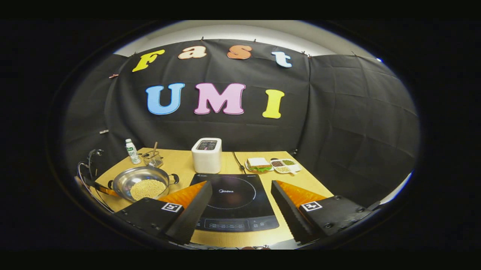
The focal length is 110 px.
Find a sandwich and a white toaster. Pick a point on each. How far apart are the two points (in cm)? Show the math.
Sandwich: at (257, 164), depth ~ 53.4 cm
White toaster: at (207, 146), depth ~ 51.3 cm
Gap in the image plane ~ 25.2 cm
Depth gap = 53.4 - 51.3 = 2.1 cm
Distance = sqrt(gap in the image plane**2 + depth gap**2) = sqrt(25.2**2 + 2.1**2) = 25.3 cm
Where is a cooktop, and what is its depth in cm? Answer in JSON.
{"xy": [238, 212], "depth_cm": 25.5}
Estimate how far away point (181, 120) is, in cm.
77.3
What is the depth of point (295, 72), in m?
0.68
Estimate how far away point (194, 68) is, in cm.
61.3
